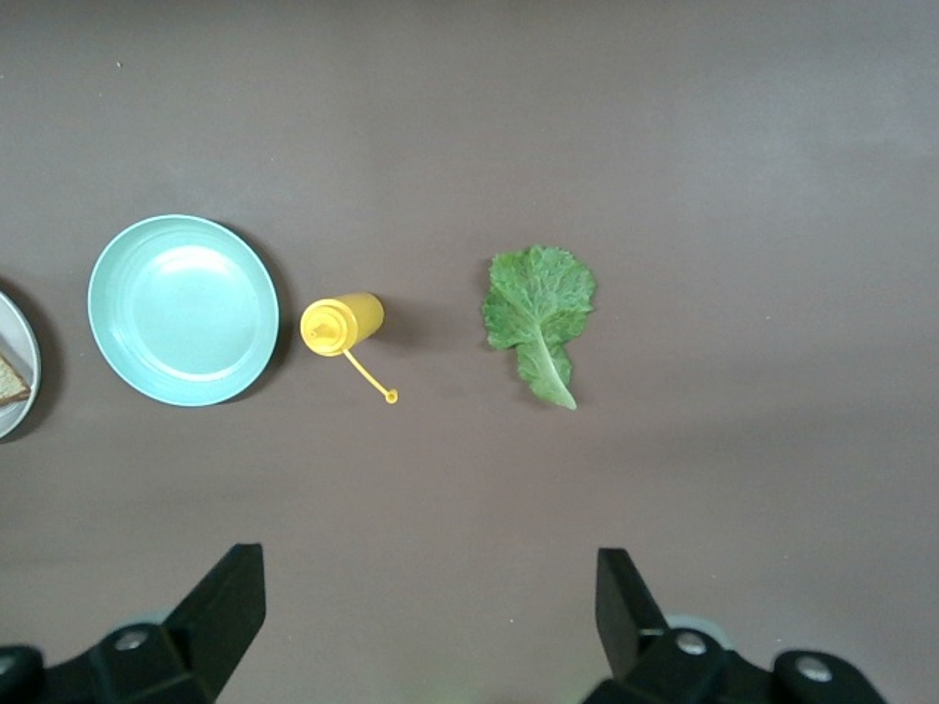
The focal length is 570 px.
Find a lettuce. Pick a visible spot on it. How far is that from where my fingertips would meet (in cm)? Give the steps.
Where the fingertips would meet: pixel (435, 561), depth ≈ 16.4 cm
Lettuce: pixel (540, 311), depth ≈ 58.5 cm
Ahead = object depth − fingertip depth = 58.5 − 16.4 = 42.1 cm
Right of the fingertips ≈ 8.0 cm
Down from the fingertips ≈ -10.4 cm
Total distance = √(ahead² + right² + down²) = √(42.1² + 8.0² + (-10.4)²) = 44.1 cm
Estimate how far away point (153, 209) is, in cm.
59.1
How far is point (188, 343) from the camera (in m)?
0.61
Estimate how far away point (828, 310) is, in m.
0.60
